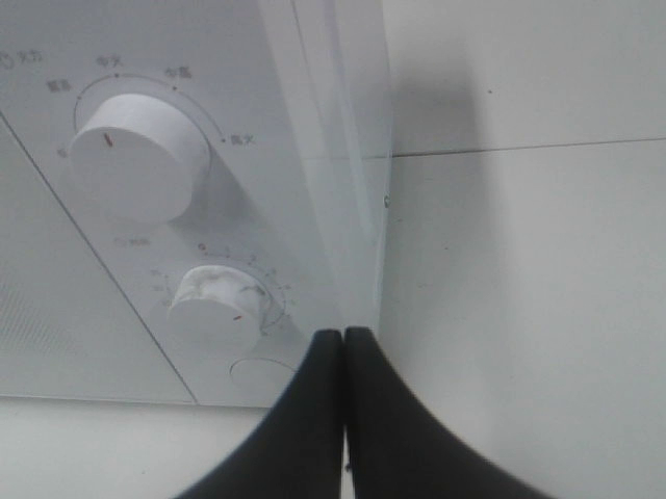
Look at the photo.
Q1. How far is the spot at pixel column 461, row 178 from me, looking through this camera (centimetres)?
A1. About 40.8 centimetres.

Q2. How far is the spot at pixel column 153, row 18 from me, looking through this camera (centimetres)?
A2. About 13.3 centimetres.

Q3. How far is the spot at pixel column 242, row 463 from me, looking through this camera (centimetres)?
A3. About 6.9 centimetres.

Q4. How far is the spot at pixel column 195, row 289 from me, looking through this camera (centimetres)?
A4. About 18.8 centimetres.

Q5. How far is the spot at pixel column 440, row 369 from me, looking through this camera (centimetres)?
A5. About 28.7 centimetres.

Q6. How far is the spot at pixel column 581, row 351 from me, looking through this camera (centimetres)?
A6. About 28.4 centimetres.

